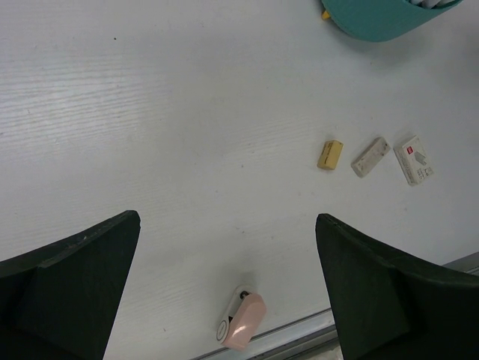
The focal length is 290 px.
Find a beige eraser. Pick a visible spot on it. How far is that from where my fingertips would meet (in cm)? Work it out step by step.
Where the fingertips would meet: at (226, 218), depth ≈ 14.9 cm
Beige eraser: at (331, 150), depth ≈ 33.3 cm
Forward = object depth − fingertip depth = 33.3 − 14.9 = 18.4 cm
Right of the fingertips ≈ 11.4 cm
Down from the fingertips ≈ -5.6 cm
Total distance = √(forward² + right² + down²) = √(18.4² + 11.4² + (-5.6)²) = 22.4 cm
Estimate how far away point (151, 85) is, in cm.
29.7
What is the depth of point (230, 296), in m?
0.32
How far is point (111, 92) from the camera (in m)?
0.29
